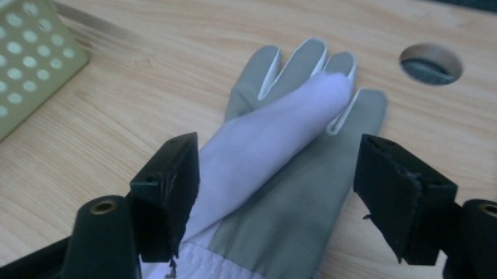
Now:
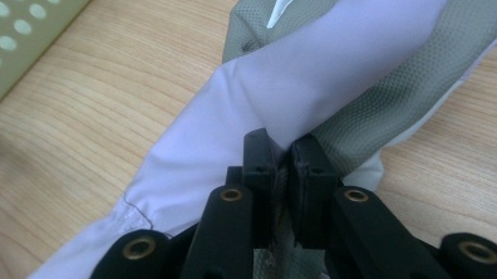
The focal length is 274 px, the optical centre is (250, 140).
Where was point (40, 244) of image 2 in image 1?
out of view
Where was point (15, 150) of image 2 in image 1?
out of view
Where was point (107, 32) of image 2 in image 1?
[18, 169]
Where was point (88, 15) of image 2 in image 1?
[4, 148]
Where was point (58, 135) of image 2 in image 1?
out of view
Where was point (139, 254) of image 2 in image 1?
on the gripper
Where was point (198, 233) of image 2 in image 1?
on the gripper
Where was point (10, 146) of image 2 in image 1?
out of view
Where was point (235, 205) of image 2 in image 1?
on the gripper
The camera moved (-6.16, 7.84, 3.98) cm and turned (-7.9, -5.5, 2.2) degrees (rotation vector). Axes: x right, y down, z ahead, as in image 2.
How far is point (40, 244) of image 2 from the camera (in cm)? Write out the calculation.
In image 1: out of view, so can't triangulate
Estimated depth ≈ 14.7 cm
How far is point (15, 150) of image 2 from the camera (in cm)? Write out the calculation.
In image 1: out of view, so can't triangulate
Estimated depth ≈ 17.4 cm
